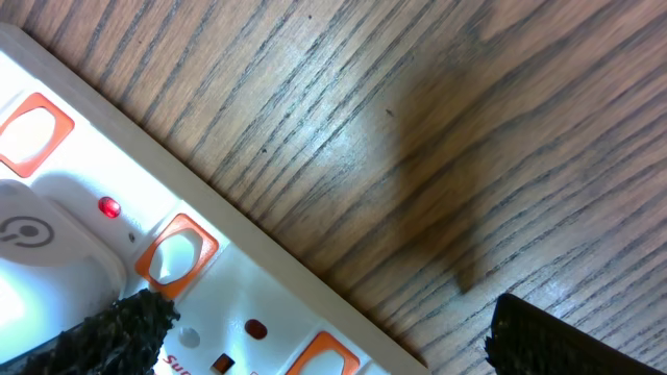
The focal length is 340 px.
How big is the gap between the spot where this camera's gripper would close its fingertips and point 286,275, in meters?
0.018

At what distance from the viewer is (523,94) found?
3.72 inches

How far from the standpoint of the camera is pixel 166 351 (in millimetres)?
102

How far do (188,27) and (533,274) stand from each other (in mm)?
133

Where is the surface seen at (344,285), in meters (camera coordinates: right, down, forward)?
(0.005, 0.035, 0.117)

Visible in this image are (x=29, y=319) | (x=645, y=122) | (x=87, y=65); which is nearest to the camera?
(x=29, y=319)

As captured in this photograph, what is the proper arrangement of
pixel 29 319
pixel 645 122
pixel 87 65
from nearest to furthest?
pixel 29 319 < pixel 645 122 < pixel 87 65

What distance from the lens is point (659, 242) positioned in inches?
3.84

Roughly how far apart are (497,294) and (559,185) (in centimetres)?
3.9

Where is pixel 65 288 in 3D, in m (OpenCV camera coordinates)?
(-0.057, 0.022, 0.072)

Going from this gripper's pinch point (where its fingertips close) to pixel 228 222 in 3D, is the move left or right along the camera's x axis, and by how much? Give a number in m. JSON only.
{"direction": "left", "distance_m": 0.031}

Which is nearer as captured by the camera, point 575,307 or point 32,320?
point 32,320

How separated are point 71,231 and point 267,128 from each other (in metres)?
0.059

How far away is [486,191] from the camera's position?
10.2 centimetres

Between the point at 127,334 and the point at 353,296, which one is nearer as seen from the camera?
the point at 127,334

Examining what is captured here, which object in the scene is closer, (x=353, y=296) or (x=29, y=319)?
(x=29, y=319)

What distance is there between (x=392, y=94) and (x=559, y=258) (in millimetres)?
72

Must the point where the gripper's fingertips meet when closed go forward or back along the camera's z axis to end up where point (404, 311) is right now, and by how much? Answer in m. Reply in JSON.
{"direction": "forward", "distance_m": 0.021}

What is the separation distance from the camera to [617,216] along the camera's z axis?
9.8cm

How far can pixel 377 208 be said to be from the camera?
10.9cm

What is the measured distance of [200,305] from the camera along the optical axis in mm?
98

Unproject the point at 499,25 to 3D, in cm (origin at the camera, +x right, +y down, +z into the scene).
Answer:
(4.6, -4.4, 9.2)

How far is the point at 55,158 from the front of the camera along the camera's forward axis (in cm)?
9.6

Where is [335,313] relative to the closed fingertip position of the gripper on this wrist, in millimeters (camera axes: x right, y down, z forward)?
(2, 5, 10)

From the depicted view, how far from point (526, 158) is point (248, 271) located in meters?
0.087

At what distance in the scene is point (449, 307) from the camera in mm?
113

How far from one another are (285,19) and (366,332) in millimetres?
100
